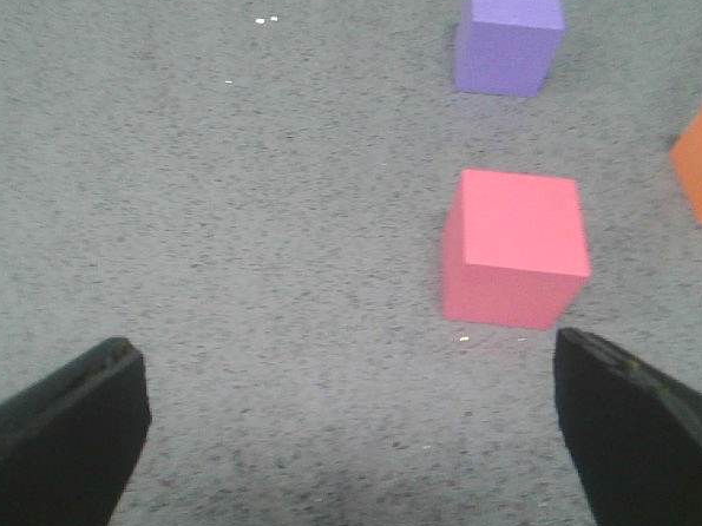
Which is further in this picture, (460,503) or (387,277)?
(387,277)

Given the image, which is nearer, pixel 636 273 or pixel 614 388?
pixel 614 388

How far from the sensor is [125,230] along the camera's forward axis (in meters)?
0.346

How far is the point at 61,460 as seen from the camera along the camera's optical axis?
7.5 cm

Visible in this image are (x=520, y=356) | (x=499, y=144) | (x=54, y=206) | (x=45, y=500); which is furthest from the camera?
(x=499, y=144)

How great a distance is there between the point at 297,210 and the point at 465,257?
12.5cm

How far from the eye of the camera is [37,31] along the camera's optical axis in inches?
17.31

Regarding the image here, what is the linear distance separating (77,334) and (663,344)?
320 millimetres

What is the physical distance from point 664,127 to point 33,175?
1.430 ft

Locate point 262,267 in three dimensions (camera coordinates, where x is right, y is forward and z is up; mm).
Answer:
(-52, 338, -2)

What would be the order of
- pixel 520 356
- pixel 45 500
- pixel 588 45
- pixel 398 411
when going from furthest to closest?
pixel 588 45 → pixel 520 356 → pixel 398 411 → pixel 45 500

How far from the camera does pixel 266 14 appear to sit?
1.535 ft

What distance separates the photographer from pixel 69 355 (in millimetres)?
303

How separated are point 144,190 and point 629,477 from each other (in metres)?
0.337

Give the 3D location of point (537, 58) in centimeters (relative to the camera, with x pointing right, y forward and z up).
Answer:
(13.0, 40.1, 14.3)

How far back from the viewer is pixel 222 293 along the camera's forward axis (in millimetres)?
327

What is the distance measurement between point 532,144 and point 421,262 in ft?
0.435

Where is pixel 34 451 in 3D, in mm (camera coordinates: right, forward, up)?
(-37, 70, -22)

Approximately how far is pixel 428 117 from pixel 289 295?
176 millimetres

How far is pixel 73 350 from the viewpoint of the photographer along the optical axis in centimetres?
30.4

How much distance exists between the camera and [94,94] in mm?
406

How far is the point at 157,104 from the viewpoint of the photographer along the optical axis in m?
0.405

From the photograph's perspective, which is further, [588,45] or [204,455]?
[588,45]
